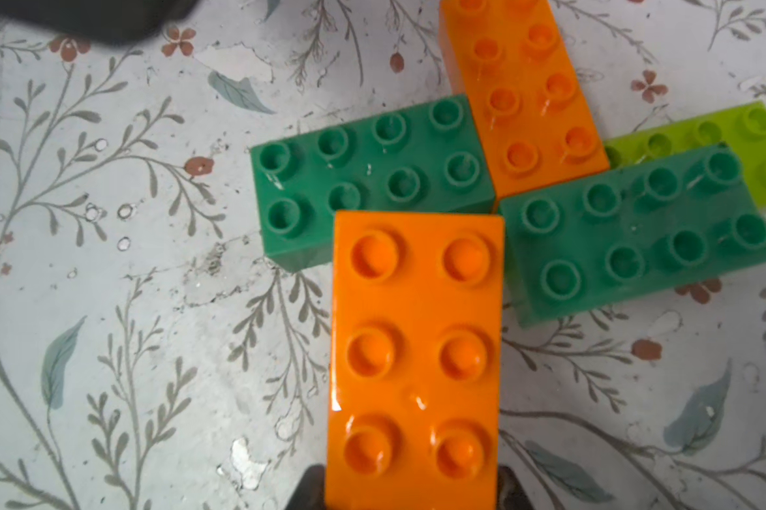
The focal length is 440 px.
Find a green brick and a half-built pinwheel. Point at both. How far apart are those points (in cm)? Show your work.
Green brick: pixel (370, 165), depth ~ 12.4 cm
Half-built pinwheel: pixel (522, 85), depth ~ 12.7 cm
Difference in the image plane ~ 4.9 cm
Depth difference = 12.7 - 12.4 = 0.3 cm
Total distance = sqrt(difference in the image plane**2 + depth difference**2) = sqrt(4.9**2 + 0.3**2) = 4.9 cm
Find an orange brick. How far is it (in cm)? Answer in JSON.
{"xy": [414, 370], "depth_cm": 8.7}
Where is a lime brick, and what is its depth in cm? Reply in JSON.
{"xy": [757, 147], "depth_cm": 13.7}
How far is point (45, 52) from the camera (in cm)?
18.3
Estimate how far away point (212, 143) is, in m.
0.169
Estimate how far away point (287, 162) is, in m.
0.119
